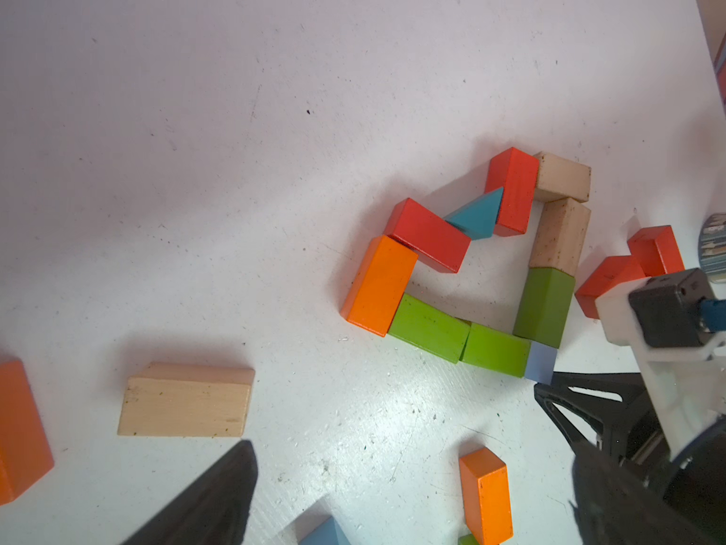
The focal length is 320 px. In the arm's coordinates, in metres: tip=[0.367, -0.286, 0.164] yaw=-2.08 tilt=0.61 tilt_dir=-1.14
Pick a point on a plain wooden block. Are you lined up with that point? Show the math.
Plain wooden block: at (179, 399)
Spot straight below the gripper: (333, 356)
Offset right in the image ~ -0.087 m
Offset up in the image ~ -0.008 m
Image right, in the arm's axes = (cos(yaw), sin(yaw)) = (cos(-2.08), sin(-2.08)) = (-0.487, -0.873)
Image up, in the arm's axes = (-sin(yaw), cos(yaw)) = (0.873, -0.487)
Move = offset right * image right + offset up * image up = -0.087 * (-0.487, -0.873) + (-0.008) * (0.873, -0.487) = (0.035, 0.080) m
Target = tip + move = (0.367, -0.286) + (0.035, 0.080) = (0.402, -0.206) m
Length of the move = sqrt(0.035**2 + 0.080**2) = 0.087 m
Lined up (within 0.02 m)? 0.087 >= 0.02, so no
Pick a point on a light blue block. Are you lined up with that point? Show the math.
Light blue block: at (475, 218)
Spot straight below the gripper: (333, 356)
Offset right in the image ~ 0.100 m
Offset up in the image ~ 0.095 m
Image right, in the arm's axes = (cos(yaw), sin(yaw)) = (cos(-2.08), sin(-2.08)) = (-0.487, -0.873)
Image up, in the arm's axes = (-sin(yaw), cos(yaw)) = (0.873, -0.487)
Move = offset right * image right + offset up * image up = 0.100 * (-0.487, -0.873) + 0.095 * (0.873, -0.487) = (0.034, -0.134) m
Target = tip + move = (0.367, -0.286) + (0.034, -0.134) = (0.401, -0.420) m
Length of the move = sqrt(0.034**2 + (-0.134)**2) = 0.138 m
Lined up (within 0.02 m)? 0.138 >= 0.02, so no
